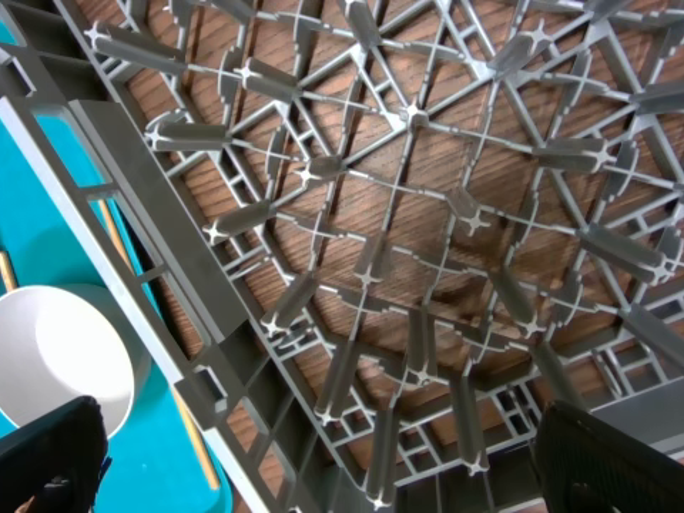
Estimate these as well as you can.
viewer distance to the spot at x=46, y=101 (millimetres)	232
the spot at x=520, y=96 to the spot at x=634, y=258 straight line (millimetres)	109
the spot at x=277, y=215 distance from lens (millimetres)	291
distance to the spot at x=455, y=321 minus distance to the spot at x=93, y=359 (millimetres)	-45
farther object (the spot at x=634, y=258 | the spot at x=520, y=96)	spot at x=520, y=96
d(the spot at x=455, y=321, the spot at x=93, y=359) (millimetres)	269
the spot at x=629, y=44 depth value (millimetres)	250
